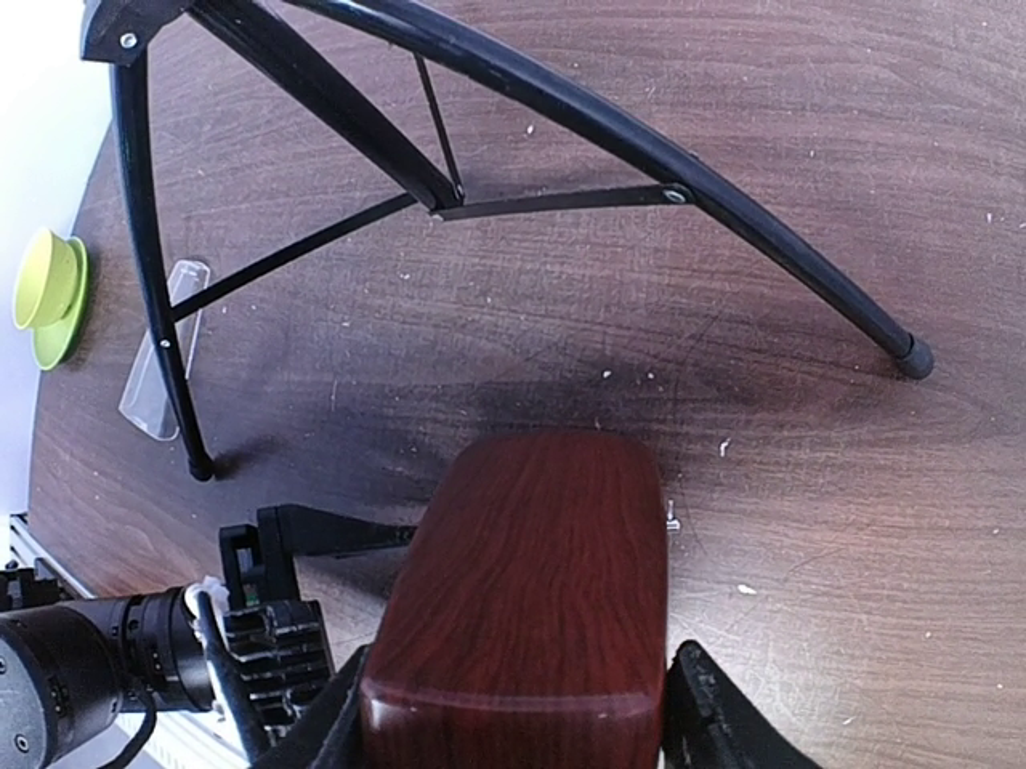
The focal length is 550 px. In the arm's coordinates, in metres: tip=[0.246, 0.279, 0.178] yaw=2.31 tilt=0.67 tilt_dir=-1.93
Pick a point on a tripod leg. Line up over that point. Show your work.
Tripod leg: pixel (130, 79)
Where the gripper would land: (529, 672)
Gap right in the picture ≈ -0.111 m
Gap up in the picture ≈ 0.153 m
Picture right, in the arm's axes = (cos(yaw), sin(yaw)) = (cos(2.31), sin(2.31)) = (-0.674, 0.739)
Picture up, in the arm's axes = (-sin(yaw), cos(yaw)) = (-0.739, -0.674)
Move = gap right * picture right + gap up * picture up = -0.111 * (-0.674, 0.739) + 0.153 * (-0.739, -0.674) = (-0.038, -0.185) m
Target = tip + move = (0.246, 0.279) + (-0.038, -0.185) = (0.208, 0.094) m
Length of the move = sqrt((-0.038)^2 + (-0.185)^2) = 0.189 m
Lined up before moving (within 0.02 m)? 0.189 >= 0.02, so no
